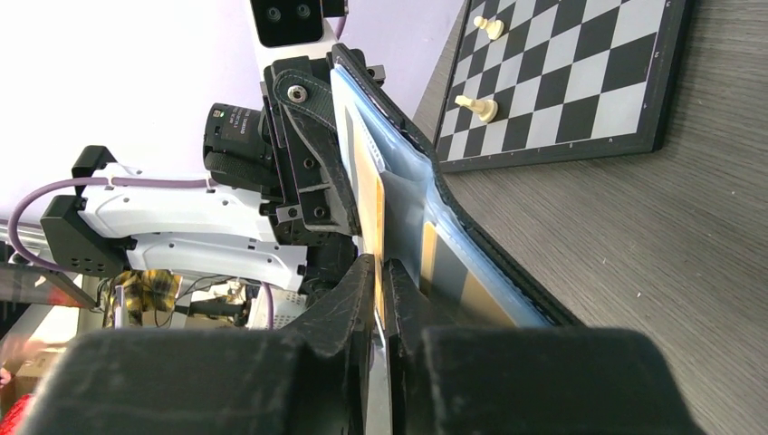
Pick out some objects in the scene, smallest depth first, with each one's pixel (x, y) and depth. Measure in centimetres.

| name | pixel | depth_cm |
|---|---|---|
| black and white chessboard | [569, 80] | 32.6 |
| cream chess pawn | [485, 110] | 41.7 |
| cream chess pawn | [494, 29] | 44.4 |

